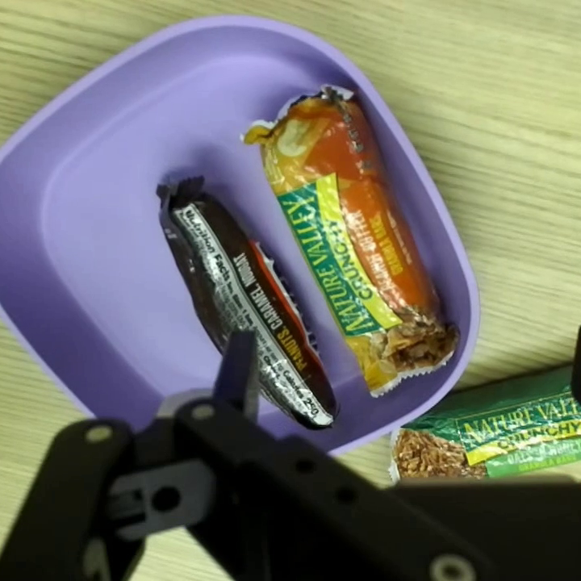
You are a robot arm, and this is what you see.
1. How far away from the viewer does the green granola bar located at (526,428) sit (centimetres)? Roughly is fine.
26
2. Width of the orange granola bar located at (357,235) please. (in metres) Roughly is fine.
0.04
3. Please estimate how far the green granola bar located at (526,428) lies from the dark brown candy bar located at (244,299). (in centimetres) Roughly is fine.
14
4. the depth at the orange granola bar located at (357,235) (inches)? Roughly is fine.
9
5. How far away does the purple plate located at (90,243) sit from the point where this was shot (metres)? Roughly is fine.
0.26
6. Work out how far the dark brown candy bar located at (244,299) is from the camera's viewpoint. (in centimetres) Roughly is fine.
24
